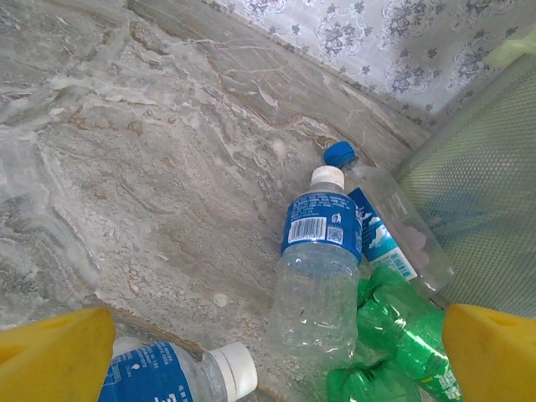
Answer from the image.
1. From the wrist camera's view, if the gripper slides left, is it moving away from or toward the green bottle seen at x=378, y=381?
Away from
2. If the Pocari bottle seen at x=311, y=326 slid steadily leftward across the picture while the blue-capped bottle seen at x=399, y=242 stayed put, would their side-to-side gap shrink at first?
No
3. To crop away whatever lies beyond the blue-capped bottle seen at x=399, y=242, on the side opposite the Pocari bottle seen at x=311, y=326, which edge of the image would you trim, left or right?
Right
